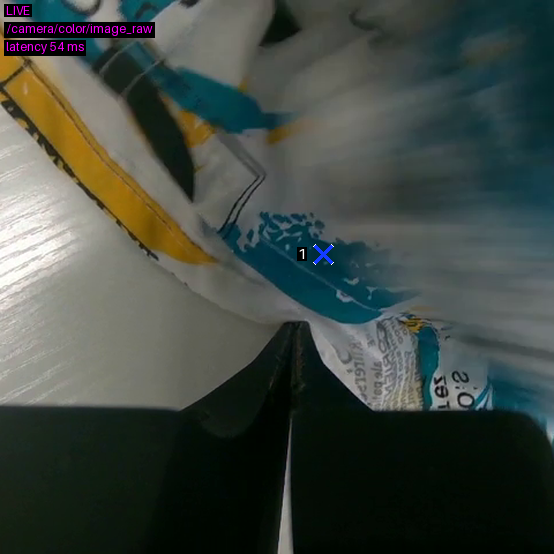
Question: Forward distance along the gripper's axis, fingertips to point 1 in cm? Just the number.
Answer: 1.4

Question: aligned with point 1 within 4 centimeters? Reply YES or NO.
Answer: YES

